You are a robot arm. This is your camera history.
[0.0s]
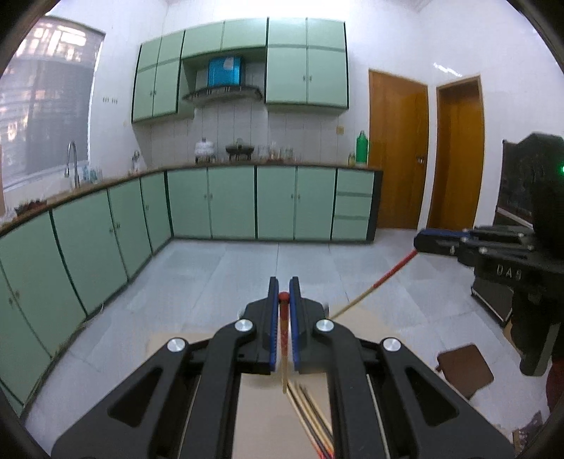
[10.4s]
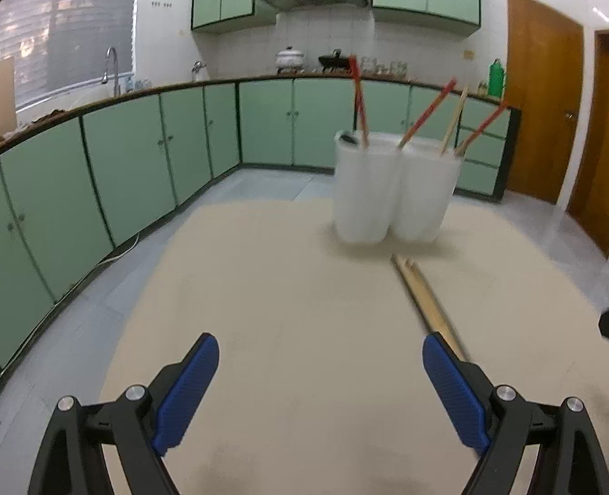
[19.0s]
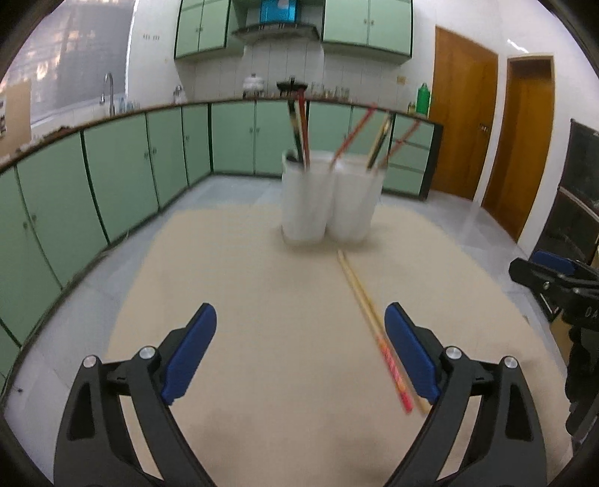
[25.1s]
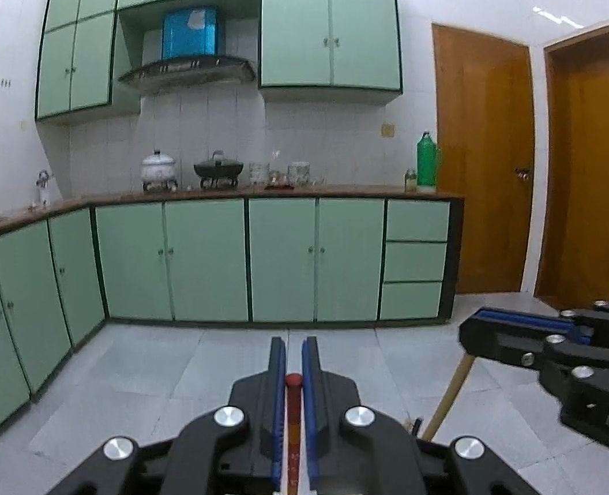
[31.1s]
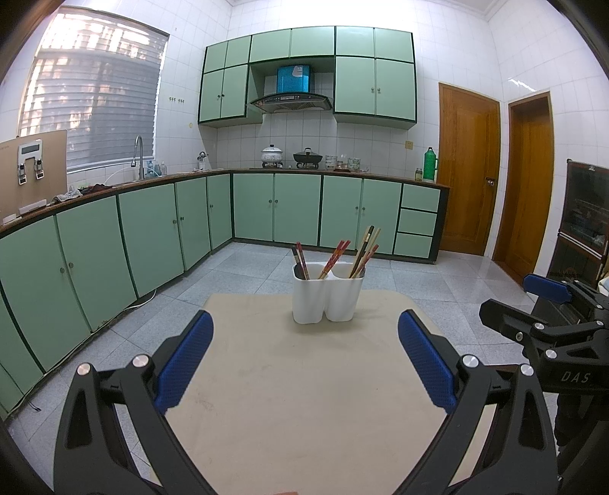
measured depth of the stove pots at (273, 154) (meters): 2.28
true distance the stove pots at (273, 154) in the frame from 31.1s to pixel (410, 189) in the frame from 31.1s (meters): 1.41
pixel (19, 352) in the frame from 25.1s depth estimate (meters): 1.08
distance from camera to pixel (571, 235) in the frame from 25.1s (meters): 2.19
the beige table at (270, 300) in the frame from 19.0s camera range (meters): 0.25
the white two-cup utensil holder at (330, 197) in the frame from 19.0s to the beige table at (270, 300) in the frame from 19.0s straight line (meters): 0.16
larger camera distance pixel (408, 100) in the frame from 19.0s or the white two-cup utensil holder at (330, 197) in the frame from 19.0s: pixel (408, 100) in the frame from 19.0s
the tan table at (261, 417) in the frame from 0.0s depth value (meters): 0.26
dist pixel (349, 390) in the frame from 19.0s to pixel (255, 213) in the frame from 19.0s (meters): 0.34
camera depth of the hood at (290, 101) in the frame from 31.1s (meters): 1.97
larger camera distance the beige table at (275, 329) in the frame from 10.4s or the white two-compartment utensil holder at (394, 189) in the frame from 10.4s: white two-compartment utensil holder
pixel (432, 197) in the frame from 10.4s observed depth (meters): 0.30
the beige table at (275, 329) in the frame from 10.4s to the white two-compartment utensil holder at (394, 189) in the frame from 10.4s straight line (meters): 0.20
